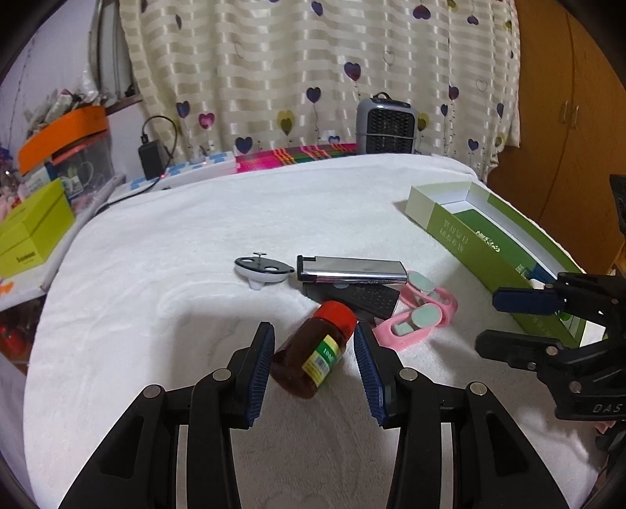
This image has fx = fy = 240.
(1) Pick the farther one: the shiny metal bar @ (350, 269) or the brown bottle @ (313, 354).
Solution: shiny metal bar
(2) Estimate the camera's range to pixel (455, 164). Use centimeters. Just the number.
Solution: 40.2
(3) Please report the distance between the lens and pixel (216, 187). Use centimeters. Just the number.
Solution: 30.6
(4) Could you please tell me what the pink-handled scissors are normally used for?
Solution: Cutting things.
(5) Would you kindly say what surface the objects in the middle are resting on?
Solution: A table covered with a white cloth.
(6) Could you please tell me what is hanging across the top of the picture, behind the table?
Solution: It is a cream curtain decorated with hearts.
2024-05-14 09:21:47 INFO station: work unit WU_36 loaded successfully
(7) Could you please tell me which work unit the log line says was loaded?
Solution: The log line says that work unit WU_36 was loaded.
